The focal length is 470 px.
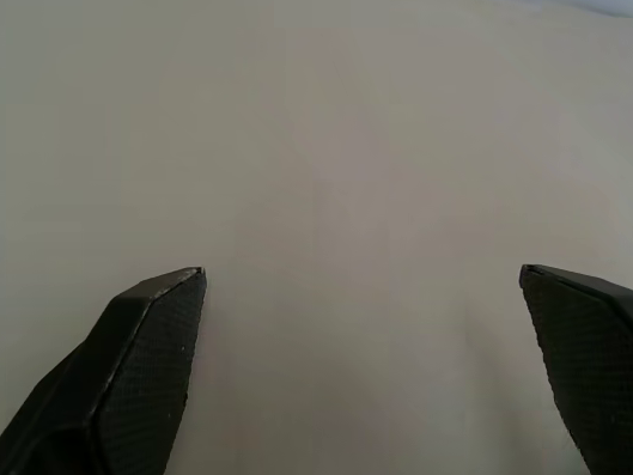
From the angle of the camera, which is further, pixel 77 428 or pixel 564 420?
pixel 564 420

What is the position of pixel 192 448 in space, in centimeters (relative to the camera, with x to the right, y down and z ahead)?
(-2.2, 3.7, 8.1)

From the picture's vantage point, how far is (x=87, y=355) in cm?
6.3

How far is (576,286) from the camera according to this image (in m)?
0.082

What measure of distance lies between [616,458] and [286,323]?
0.065 meters

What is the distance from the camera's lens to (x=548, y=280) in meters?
0.091

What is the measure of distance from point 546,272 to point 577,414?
2.7cm

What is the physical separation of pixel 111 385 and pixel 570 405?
7.5cm

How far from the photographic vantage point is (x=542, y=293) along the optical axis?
3.70 inches

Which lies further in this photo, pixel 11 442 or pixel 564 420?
pixel 564 420

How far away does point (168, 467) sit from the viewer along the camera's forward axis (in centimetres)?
7.9

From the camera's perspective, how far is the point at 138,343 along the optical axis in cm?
6.6

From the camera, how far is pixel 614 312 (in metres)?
0.070

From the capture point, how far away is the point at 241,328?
101mm

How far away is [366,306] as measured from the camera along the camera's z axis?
0.119 metres

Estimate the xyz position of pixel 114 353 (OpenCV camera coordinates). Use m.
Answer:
(-0.027, 0.016, 0.063)

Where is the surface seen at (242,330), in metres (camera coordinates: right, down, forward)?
(-0.016, 0.020, 0.100)

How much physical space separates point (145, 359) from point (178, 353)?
14 mm

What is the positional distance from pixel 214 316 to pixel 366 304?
0.130ft

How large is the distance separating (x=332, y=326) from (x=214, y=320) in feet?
0.092
